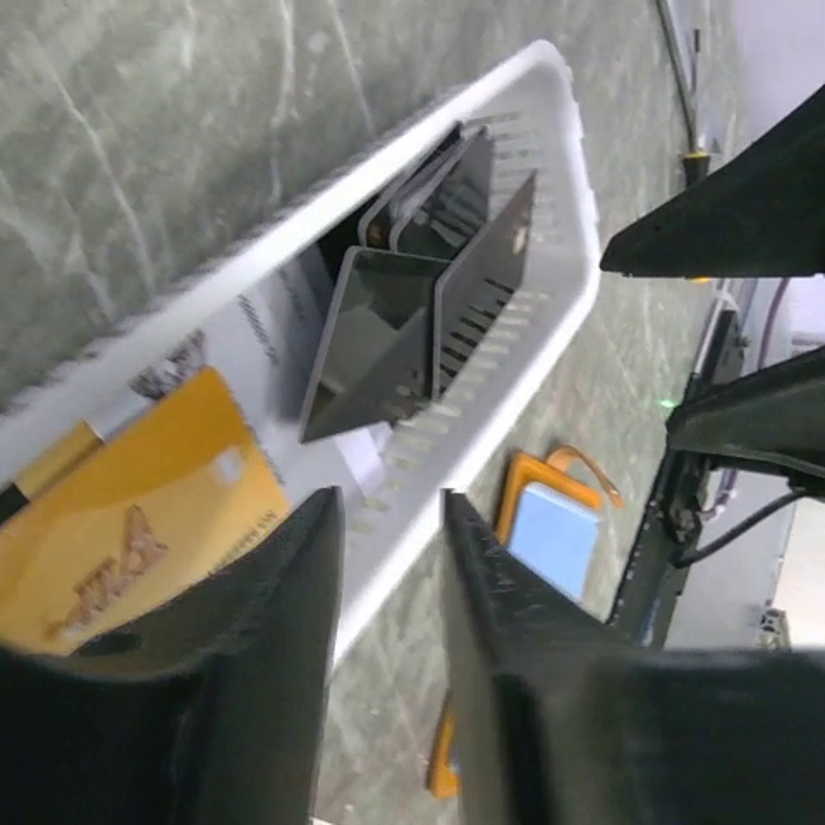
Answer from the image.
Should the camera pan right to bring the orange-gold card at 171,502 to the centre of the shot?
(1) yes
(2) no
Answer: 2
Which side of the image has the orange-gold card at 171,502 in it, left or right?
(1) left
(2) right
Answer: 1
